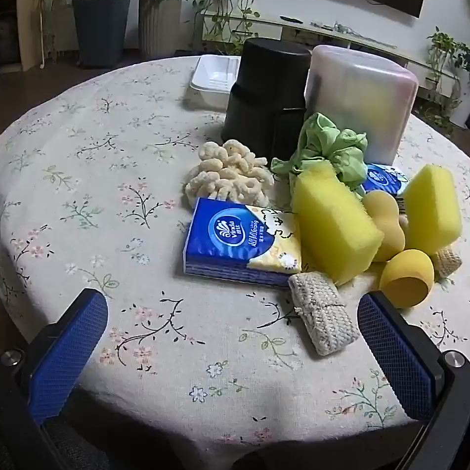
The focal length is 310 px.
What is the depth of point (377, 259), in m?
0.20
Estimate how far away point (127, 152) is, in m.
0.31
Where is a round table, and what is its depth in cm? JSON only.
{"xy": [60, 167], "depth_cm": 27.4}
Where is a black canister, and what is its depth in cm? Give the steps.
Pixel: (265, 93)
Opposite edges: (231, 90), (305, 107)
Span in pixels = sqrt((305 - 231)**2 + (107 - 90)**2) = 76 px
Physical span ~ 7.4 cm
Distance = focal length * physical span / span in pixels = 310 * 7.4 / 76 = 30.2 cm
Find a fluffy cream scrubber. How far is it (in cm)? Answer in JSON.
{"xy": [228, 175], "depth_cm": 23.6}
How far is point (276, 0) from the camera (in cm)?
181.1
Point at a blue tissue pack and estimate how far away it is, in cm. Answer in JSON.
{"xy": [238, 241], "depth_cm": 18.7}
